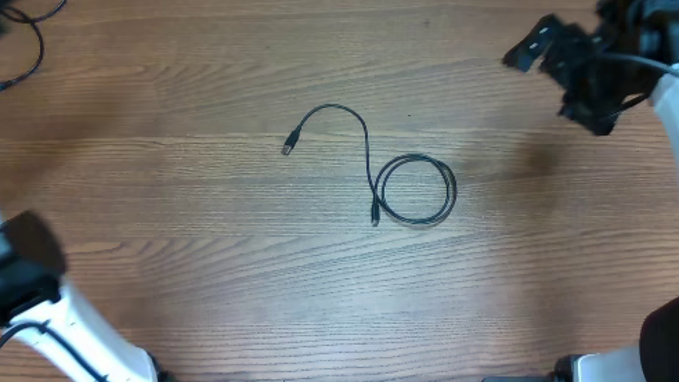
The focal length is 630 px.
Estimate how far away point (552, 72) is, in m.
0.669
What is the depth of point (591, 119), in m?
0.701
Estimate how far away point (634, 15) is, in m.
0.595
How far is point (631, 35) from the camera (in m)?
0.545
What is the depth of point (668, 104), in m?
0.511
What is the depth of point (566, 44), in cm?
67.5
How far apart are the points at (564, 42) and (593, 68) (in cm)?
5.0
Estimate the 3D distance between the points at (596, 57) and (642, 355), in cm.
29.2
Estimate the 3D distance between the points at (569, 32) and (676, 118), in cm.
20.2
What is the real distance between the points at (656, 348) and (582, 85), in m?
0.285
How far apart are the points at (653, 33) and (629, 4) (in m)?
0.092
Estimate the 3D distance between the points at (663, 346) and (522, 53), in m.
0.336
